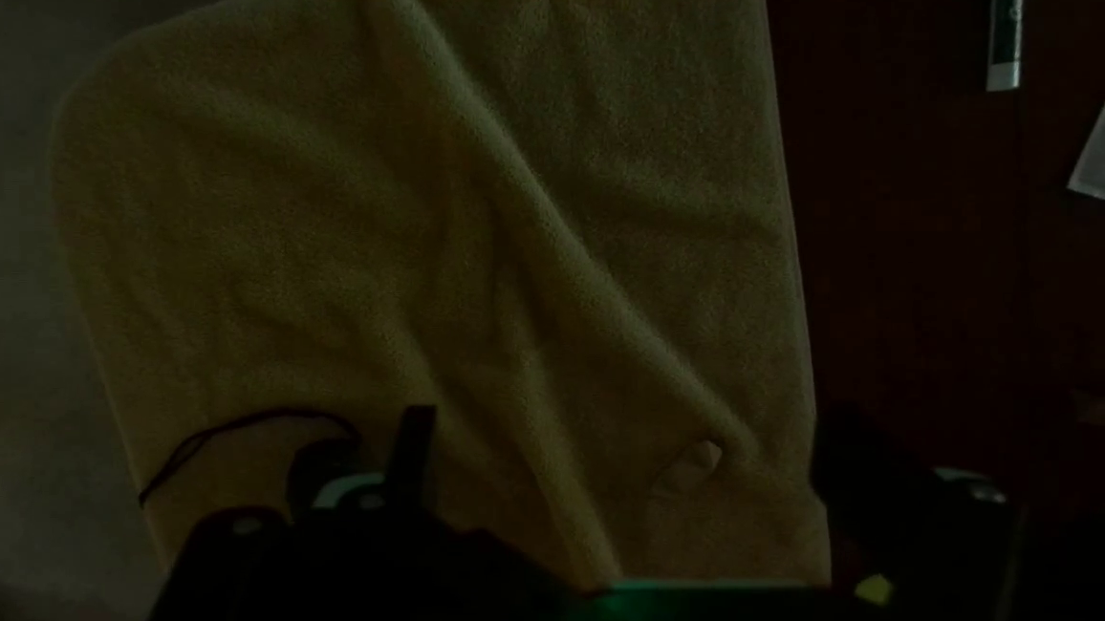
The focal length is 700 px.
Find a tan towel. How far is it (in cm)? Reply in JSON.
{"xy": [422, 190], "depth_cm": 56.1}
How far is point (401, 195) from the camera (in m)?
0.56
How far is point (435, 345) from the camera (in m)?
0.58
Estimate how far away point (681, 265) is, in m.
0.55
